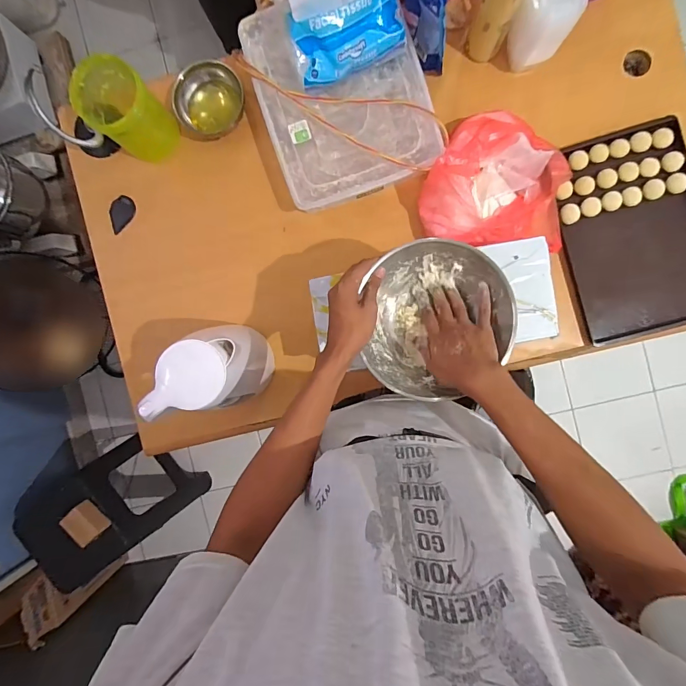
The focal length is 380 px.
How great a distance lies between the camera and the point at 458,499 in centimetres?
33.8

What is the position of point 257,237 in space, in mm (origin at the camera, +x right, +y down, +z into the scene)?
(-172, -213, 766)

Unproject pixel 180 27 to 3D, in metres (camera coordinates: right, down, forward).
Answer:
(-0.602, -1.163, 1.404)

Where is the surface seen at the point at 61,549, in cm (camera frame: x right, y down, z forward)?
(-85.7, 63.0, 115.6)

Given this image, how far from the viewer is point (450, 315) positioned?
56.3 centimetres

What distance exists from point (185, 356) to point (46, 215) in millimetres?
1212

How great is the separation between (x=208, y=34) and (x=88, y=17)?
46.8 centimetres

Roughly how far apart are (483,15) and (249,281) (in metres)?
0.60

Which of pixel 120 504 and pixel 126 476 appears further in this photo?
pixel 126 476

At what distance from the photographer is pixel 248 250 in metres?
0.77

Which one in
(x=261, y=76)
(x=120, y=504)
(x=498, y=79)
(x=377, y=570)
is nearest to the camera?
(x=377, y=570)

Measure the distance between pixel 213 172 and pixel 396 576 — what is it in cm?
76.2

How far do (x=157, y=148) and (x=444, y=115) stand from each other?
0.54 m

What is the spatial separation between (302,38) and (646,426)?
1696 millimetres

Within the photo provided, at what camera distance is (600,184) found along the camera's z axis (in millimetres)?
703

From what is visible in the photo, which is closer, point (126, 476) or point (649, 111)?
point (649, 111)

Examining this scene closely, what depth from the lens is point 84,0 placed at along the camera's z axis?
145.8 centimetres

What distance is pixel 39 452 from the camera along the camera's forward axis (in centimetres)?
141.0

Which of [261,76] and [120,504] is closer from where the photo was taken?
[261,76]

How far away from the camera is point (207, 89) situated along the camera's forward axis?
0.70 m

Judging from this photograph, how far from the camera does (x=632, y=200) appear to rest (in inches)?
27.96

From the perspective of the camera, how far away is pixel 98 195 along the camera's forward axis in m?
0.74

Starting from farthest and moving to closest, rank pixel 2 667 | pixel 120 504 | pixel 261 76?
pixel 2 667 > pixel 120 504 > pixel 261 76
